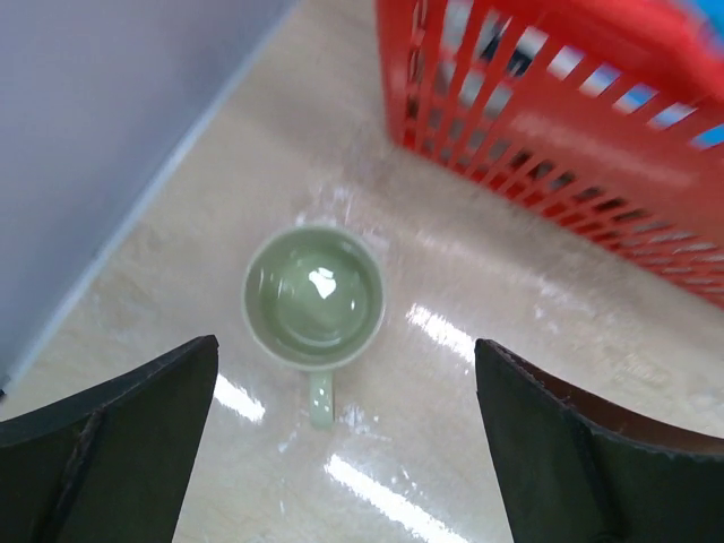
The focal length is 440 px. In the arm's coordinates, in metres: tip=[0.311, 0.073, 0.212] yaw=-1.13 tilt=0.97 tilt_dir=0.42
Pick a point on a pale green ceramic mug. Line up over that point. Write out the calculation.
Pale green ceramic mug: pixel (312, 294)
Spot straight below the gripper: (347, 340)
Error right in the image: about -0.028 m
Error up in the image: about 0.035 m
Image right, in the arm's axes = (cos(yaw), sin(yaw)) = (cos(-1.13), sin(-1.13)) = (0.427, -0.904)
Image up, in the arm's axes = (-sin(yaw), cos(yaw)) = (0.904, 0.427)
Move = error right * image right + error up * image up = -0.028 * (0.427, -0.904) + 0.035 * (0.904, 0.427) = (0.020, 0.040) m
New position = tip + move = (0.311, 0.073) + (0.020, 0.040) = (0.331, 0.113) m
Length of the move = sqrt(0.020^2 + 0.040^2) = 0.045 m
Lined up already (within 0.02 m)? 0.045 >= 0.02, so no
